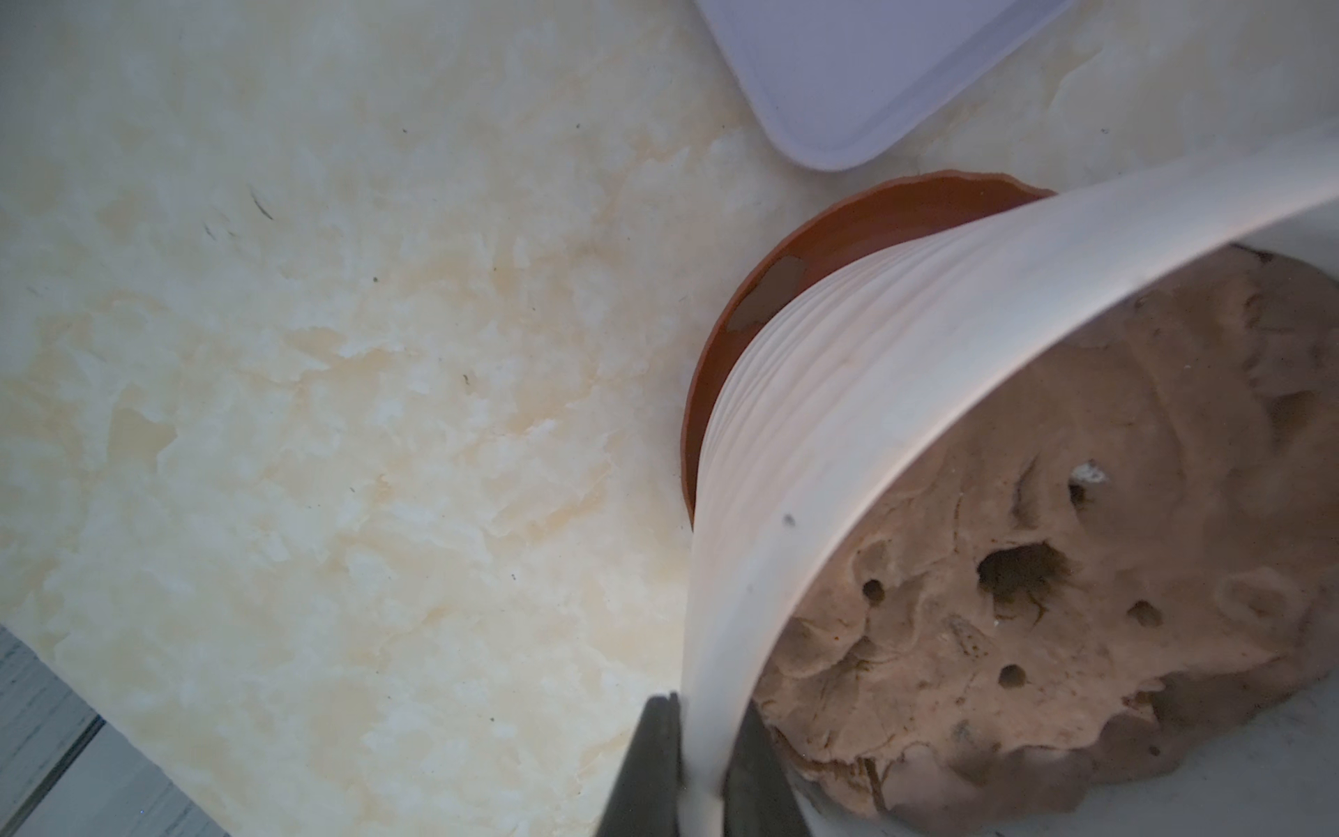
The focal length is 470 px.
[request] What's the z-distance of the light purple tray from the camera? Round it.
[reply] Maybe 7 inches.
